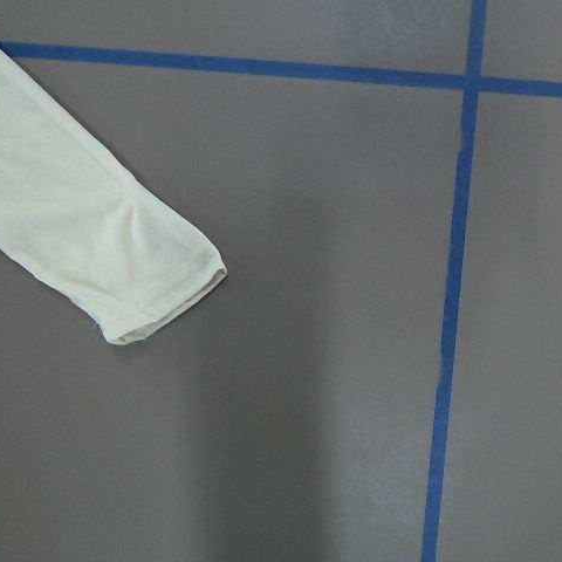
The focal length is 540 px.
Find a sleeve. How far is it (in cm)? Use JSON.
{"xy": [69, 213], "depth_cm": 36.9}
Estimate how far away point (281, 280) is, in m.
0.367
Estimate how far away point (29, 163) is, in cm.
37.0
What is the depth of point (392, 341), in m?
0.365
